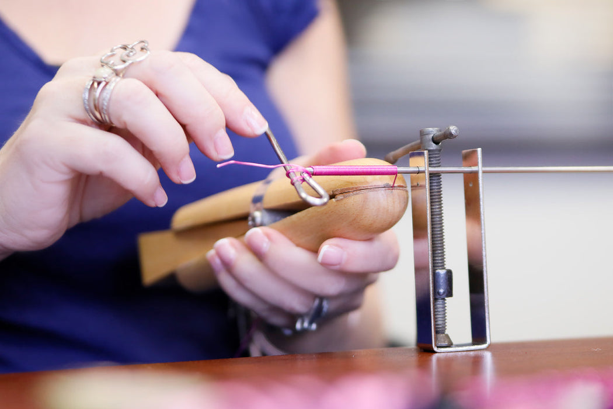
will need to grip the wooden ring clamp at (282, 198), how wide is it -> 3.7 cm
width of the metal vise frame at (432, 235)? -> 3.2 cm
How far away from the viewer does the metal rod at (296, 180) sit? -> 36.4 cm
What's your best estimate of how long the pink wire wrap at (325, 170) is? -> 7.8 cm
will need to grip the pink wire wrap at (325, 170), how wide is it -> 0.4 cm
Determine the length of the metal rod at (296, 180). -> 4.0 cm
If you measured the metal vise frame at (432, 235) with a tape, what would you get along its longest side? -> 10.2 cm
